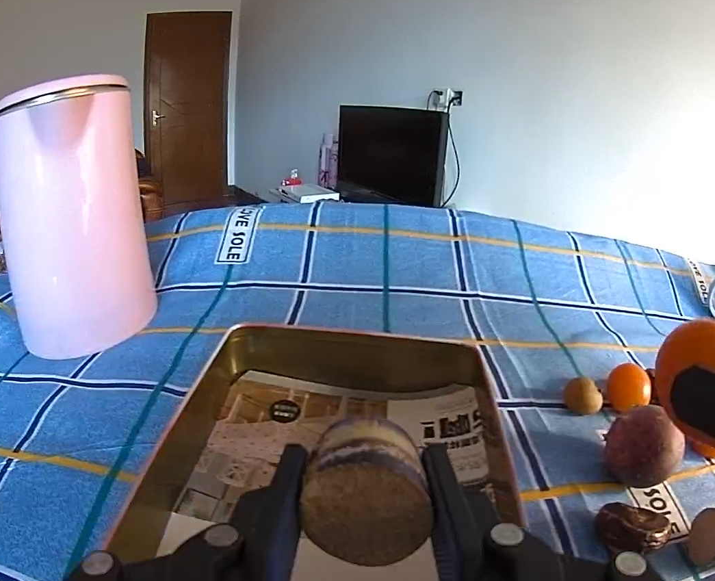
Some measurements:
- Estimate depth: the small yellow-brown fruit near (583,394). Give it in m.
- Roughly 0.245 m
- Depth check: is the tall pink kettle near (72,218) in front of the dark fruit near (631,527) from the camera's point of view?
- No
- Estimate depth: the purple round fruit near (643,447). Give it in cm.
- Roughly 17.4 cm
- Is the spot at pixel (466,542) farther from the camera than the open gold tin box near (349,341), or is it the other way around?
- The open gold tin box near (349,341)
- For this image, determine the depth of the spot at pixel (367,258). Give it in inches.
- Roughly 16.6 in
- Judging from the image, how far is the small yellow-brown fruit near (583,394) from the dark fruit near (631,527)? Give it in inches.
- Roughly 4.6 in
